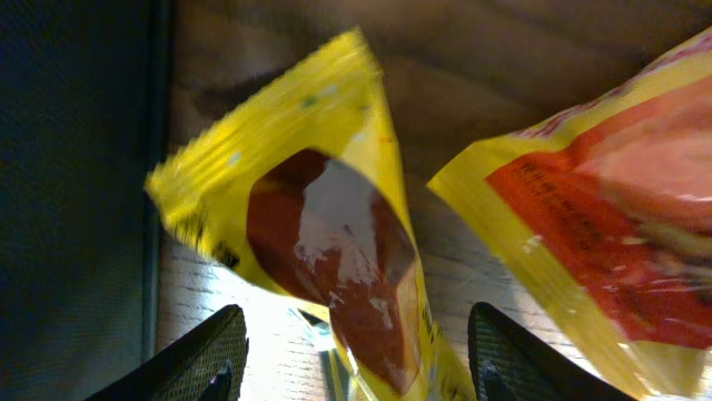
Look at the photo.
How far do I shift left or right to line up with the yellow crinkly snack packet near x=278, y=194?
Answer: 1.5 cm left
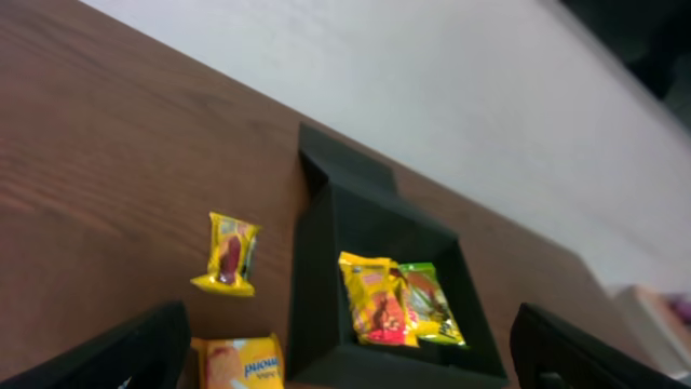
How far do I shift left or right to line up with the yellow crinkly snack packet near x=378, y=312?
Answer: 3.0 cm right
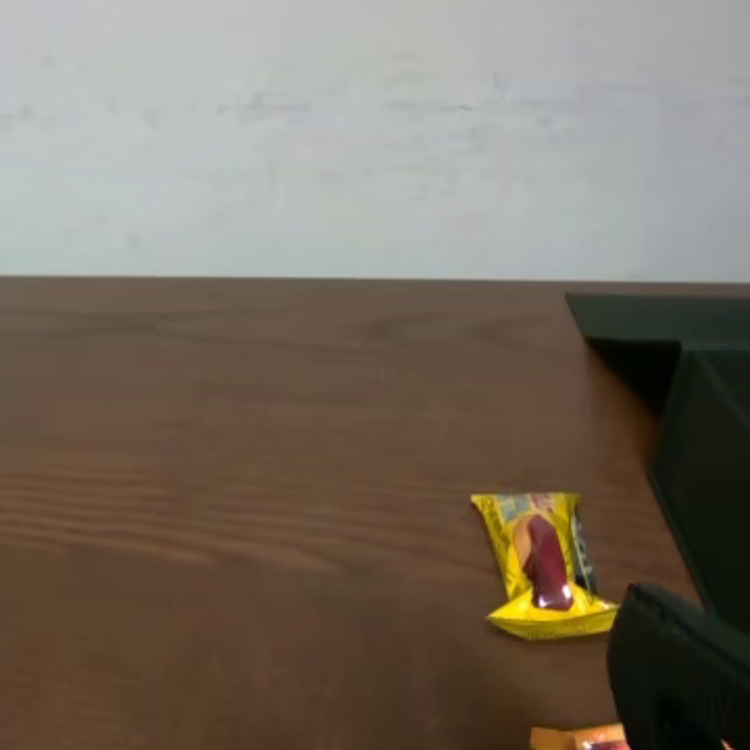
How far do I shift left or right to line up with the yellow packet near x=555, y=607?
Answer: 10.4 cm right
